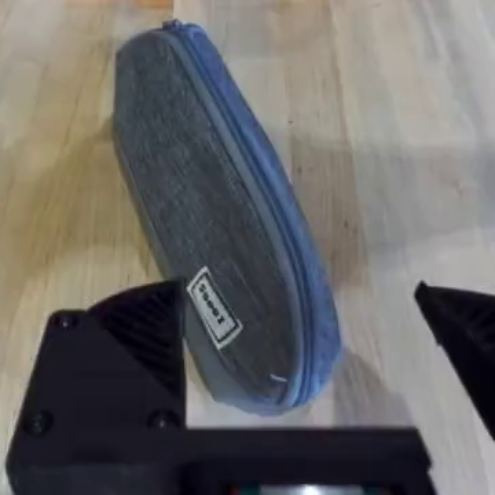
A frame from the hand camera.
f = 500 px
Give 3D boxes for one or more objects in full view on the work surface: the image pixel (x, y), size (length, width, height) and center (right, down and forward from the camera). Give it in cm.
gray pencil case: [220, 213], [19.8, 4.4, 11.3], [-2.3, -1.6, 25.1] cm

